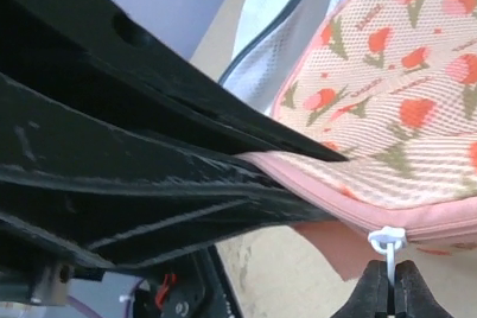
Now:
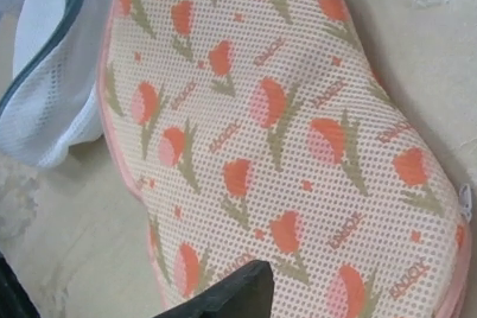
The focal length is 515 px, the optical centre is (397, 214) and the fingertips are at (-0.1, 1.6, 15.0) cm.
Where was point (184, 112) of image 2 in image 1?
[366, 94]
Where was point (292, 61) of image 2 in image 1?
out of view
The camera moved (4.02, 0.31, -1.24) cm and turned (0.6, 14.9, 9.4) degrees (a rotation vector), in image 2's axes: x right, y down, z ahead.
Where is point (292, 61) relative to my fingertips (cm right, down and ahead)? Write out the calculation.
Same point in image 1: out of view, so can't triangulate
Depth ≈ 28.7 cm
Right of the camera = (x − centre x) × depth ÷ focal length = (292 − 397) × 28.7 ÷ 515 = -5.9 cm
Down from the camera = (y − centre y) × depth ÷ focal length = (61 − 214) × 28.7 ÷ 515 = -8.5 cm
From the fingertips = (right, down, depth) − fingertips = (-5.9, -8.5, 28.7) − (-0.1, 1.6, 15.0) = (-5.8, -10.1, 13.7) cm
If I closed now, would that point be between the fingertips? no
